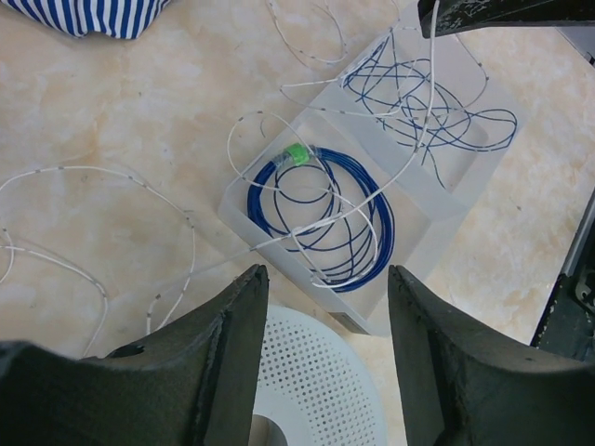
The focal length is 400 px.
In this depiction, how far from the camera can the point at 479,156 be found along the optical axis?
440 millimetres

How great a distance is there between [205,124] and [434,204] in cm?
23.3

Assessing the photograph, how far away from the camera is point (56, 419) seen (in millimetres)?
42

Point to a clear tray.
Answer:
(452, 199)

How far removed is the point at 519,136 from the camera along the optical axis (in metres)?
0.473

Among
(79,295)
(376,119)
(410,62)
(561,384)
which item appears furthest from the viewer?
(410,62)

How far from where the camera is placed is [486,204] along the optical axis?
0.437 meters

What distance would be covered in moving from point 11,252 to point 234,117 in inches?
8.02

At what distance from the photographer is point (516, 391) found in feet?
0.148

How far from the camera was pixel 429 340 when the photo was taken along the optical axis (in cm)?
8.3

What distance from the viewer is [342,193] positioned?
1.261 feet

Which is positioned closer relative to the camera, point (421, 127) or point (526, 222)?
point (421, 127)

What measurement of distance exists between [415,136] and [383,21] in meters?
0.143

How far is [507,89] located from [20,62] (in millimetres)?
508

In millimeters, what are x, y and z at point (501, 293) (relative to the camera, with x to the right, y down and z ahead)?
(221, 76, 419)

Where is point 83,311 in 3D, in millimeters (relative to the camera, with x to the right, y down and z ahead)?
(-159, 66, 310)

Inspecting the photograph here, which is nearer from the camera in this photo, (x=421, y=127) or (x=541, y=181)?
(x=421, y=127)

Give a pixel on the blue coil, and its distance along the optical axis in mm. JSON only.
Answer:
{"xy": [323, 216], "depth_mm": 373}

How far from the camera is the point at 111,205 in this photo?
0.331 meters

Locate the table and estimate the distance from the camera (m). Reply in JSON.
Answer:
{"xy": [65, 101], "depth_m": 0.338}
